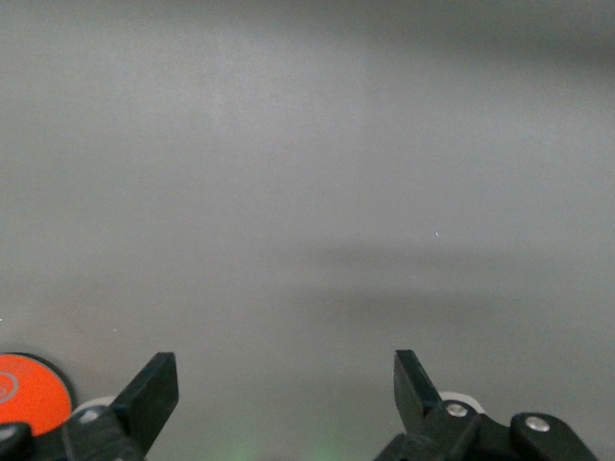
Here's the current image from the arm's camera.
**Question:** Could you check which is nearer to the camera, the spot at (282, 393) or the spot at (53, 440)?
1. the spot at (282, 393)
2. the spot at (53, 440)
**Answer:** 2. the spot at (53, 440)

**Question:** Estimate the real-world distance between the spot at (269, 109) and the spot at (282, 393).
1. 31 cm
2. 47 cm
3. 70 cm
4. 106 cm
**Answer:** 2. 47 cm

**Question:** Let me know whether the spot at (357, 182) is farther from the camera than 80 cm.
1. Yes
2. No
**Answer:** 2. No

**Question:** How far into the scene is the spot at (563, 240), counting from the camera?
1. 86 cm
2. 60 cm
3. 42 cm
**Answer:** 2. 60 cm

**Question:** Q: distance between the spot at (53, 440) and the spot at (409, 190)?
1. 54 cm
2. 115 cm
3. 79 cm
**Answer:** 1. 54 cm

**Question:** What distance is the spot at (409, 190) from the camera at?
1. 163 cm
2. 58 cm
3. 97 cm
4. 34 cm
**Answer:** 2. 58 cm

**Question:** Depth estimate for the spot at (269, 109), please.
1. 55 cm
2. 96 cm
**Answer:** 1. 55 cm

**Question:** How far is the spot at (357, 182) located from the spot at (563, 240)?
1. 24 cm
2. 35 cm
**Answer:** 2. 35 cm

